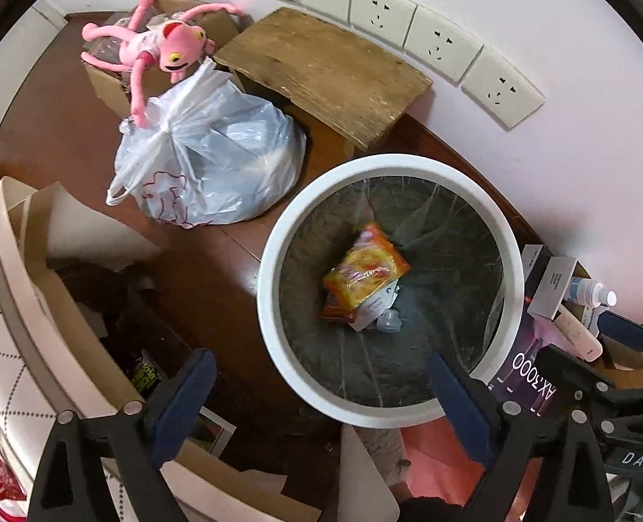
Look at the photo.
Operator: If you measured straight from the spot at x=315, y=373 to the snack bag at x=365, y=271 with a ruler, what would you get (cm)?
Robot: 17.9 centimetres.
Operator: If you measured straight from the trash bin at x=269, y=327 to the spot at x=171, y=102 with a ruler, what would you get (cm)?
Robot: 39.0 centimetres.
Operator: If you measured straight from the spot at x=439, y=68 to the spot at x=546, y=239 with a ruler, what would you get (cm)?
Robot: 35.9 centimetres.
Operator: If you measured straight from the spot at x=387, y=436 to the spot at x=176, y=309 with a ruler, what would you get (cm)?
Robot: 48.2 centimetres.
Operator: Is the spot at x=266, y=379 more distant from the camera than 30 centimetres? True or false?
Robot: True.
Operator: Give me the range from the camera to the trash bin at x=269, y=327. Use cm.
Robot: 21.6 centimetres.
